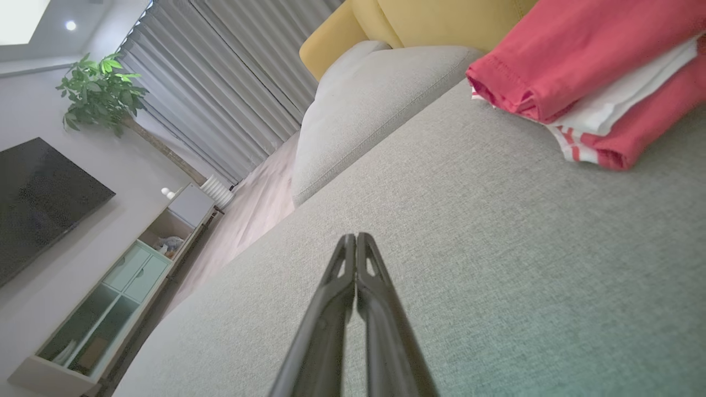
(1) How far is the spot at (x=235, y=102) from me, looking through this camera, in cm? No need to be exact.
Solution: 348
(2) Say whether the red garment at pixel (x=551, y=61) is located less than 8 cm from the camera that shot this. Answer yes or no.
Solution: No.
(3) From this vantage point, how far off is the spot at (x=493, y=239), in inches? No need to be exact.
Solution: 6
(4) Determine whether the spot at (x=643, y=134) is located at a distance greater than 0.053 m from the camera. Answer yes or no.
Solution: Yes.
